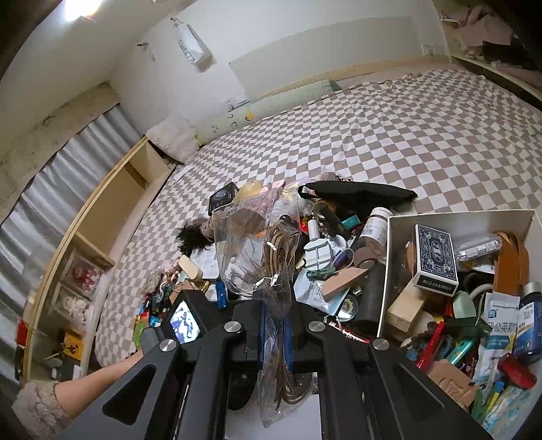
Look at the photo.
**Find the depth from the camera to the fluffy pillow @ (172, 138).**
105.1 cm

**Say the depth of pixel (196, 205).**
73.4 cm

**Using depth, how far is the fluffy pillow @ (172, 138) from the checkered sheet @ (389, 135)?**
112.1 cm

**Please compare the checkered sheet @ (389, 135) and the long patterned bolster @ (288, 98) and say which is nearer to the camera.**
The checkered sheet

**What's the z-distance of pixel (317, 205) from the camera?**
39.0 cm

